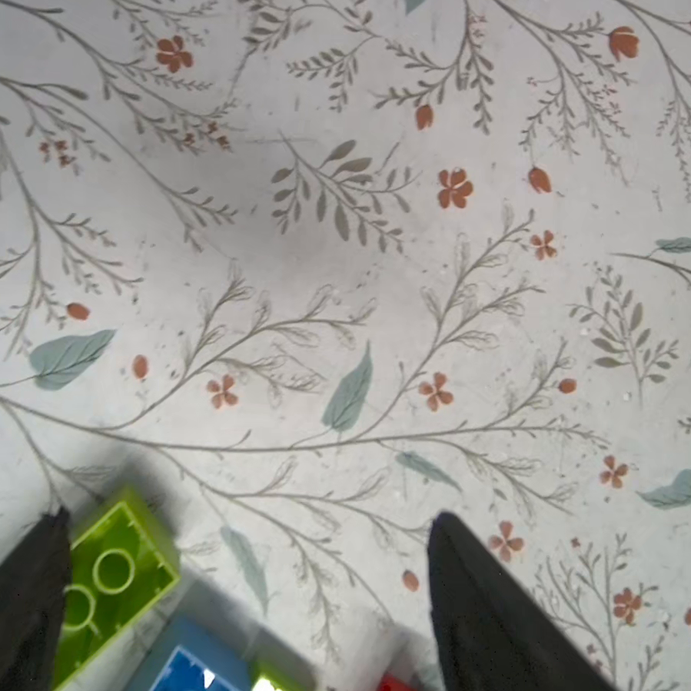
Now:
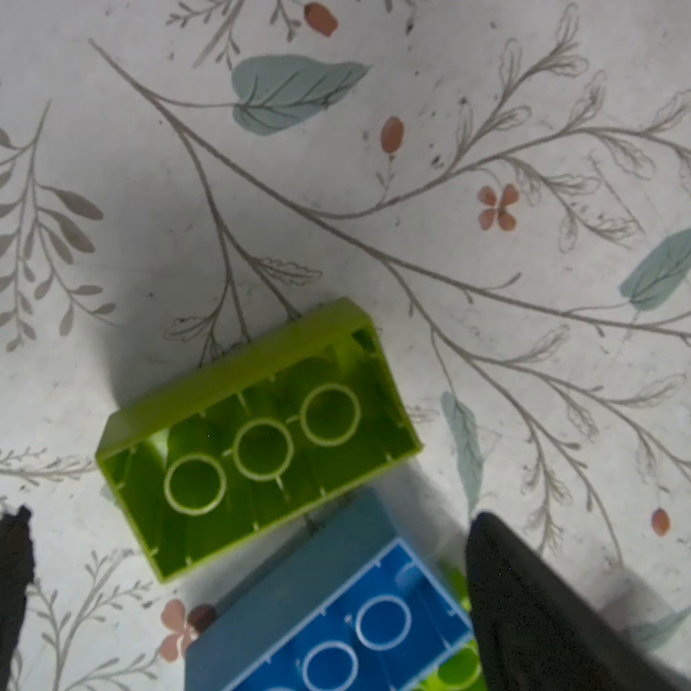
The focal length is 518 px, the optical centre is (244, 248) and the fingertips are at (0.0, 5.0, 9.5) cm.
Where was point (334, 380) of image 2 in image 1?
[111, 546]
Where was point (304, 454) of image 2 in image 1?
[104, 602]
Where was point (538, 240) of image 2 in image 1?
[256, 405]
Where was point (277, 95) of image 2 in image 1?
[60, 363]
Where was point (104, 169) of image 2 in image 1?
out of view
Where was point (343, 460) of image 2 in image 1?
[132, 600]
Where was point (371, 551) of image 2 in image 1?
[163, 664]
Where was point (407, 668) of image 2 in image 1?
out of view
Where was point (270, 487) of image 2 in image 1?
[86, 633]
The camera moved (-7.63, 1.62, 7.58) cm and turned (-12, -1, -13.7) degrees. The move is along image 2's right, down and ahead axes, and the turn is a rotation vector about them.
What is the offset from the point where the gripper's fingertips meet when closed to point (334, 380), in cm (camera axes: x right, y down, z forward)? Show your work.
In image 1: (111, 546)
Lens distortion: small
With the camera's turn undone = (111, 546) rotated by (12, 1, 13.7) degrees = (82, 381)
Disparity in x = 82 - 334 = -252 px
Pixels from centre = 82 - 244 = -162 px
Depth = (focal length × move right - pixels from centre × move ahead) / disparity = (518 × (-7.63) - (-162) × 7.58) / (-252) = (-3952.34 - (-1227.96)) / (-252) = -2724.38 / (-252) = 10.8 cm
Right of the camera ≈ 1.9 cm
Down from the camera ≈ 2.6 cm
Offset = (right, down, depth) - fingertips = (1.9, 2.6, 10.8) - (0.0, 5.0, 9.5) = (1.9, -2.4, 1.3) cm
Would closing now pinch that exact spot? no
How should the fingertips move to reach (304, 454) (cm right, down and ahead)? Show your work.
In image 1: (104, 602)
Lens distortion: small
With the camera's turn undone = (104, 602) rotated by (12, 1, 13.7) degrees = (68, 425)
Disparity in x = 68 - 304 = -236 px
Pixels from centre = 68 - 244 = -176 px
Depth = (focal length × move right - pixels from centre × move ahead) / disparity = (518 × (-7.63) - (-176) × 7.58) / (-236) = (-3952.34 - (-1334.08)) / (-236) = -2618.26 / (-236) = 11.1 cm
Right of the camera ≈ 1.3 cm
Down from the camera ≈ 4.1 cm
Offset = (right, down, depth) - fingertips = (1.3, 4.1, 11.1) - (0.0, 5.0, 9.5) = (1.3, -0.9, 1.6) cm
Would closing now pinch that exact spot? no
